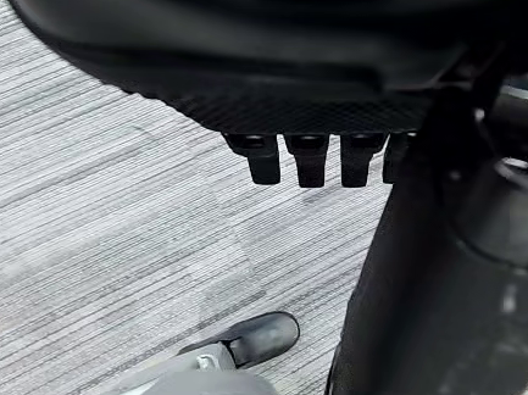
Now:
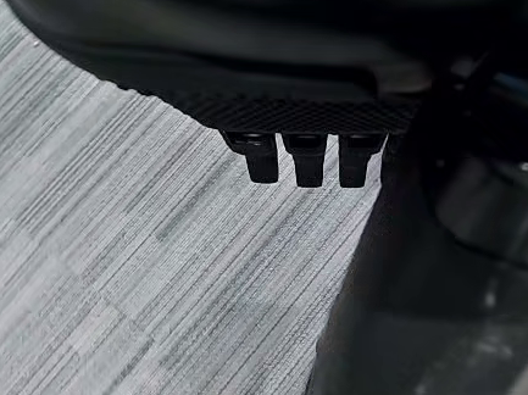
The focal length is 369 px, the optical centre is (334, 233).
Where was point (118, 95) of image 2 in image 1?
hidden
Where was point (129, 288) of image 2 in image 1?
[262, 236]
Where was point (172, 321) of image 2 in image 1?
[289, 282]
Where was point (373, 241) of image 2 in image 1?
on the gripper
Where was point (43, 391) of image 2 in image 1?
[146, 299]
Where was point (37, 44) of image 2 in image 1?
out of view
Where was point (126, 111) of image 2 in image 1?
hidden
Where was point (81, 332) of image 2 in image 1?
[203, 258]
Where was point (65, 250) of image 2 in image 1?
[215, 175]
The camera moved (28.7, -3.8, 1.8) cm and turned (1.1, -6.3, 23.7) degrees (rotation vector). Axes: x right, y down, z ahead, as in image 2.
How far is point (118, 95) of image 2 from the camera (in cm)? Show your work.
In image 1: hidden, so can't triangulate
Depth ≈ 62.7 cm
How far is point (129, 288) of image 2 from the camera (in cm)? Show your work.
In image 1: (262, 236)
Lens distortion: small
Corrected for the turn = (262, 236) rotated by (-1.1, 6.3, -23.7) degrees = (311, 263)
Shift in x = 311 - 129 = 182 px
Pixels from centre = 311 - 334 = -23 px
Depth = (focal length · move right - pixels from centre · move ahead) / shift = (369 · 28.7 - (-23) · 1.8) / 182 = (10590.3 - (-41.4)) / 182 = 10631.7 / 182 = 58.4 cm
